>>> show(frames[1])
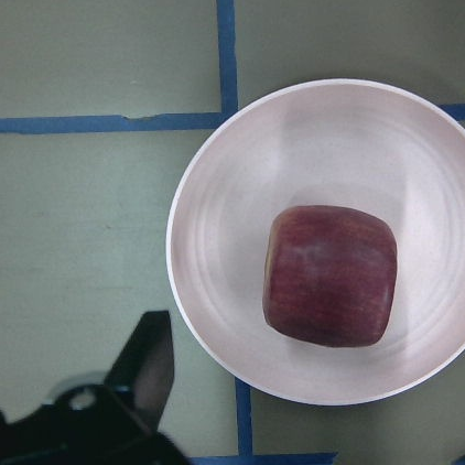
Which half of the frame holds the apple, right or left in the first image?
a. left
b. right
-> b
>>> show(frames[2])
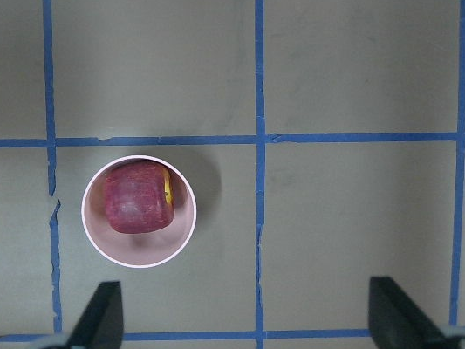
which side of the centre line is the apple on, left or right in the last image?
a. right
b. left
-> b
